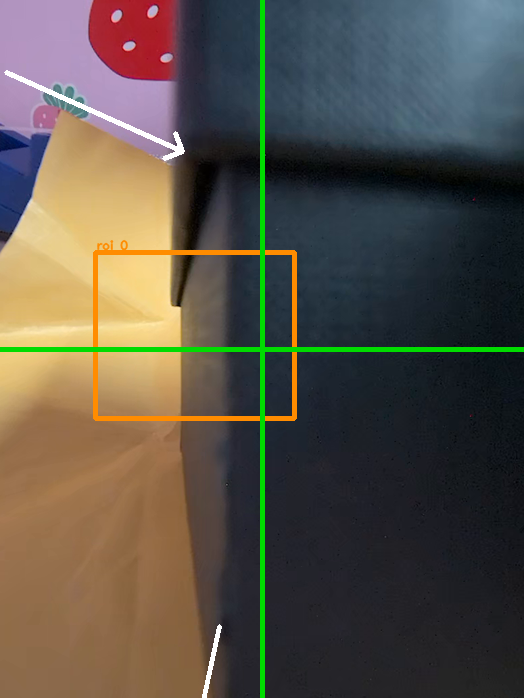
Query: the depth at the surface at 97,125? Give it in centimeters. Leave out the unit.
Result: 64.0
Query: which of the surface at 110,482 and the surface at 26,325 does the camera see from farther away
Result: surface at 26,325
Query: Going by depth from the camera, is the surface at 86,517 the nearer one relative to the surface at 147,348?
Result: Yep.
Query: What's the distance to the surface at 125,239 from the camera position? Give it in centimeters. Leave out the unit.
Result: 24.0
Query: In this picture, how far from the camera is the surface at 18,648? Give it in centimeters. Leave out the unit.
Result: 10.3
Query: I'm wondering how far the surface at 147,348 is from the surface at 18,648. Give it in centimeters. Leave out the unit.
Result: 12.2
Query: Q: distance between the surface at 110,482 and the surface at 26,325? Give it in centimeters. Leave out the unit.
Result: 8.9
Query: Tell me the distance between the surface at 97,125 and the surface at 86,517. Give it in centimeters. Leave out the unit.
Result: 64.6
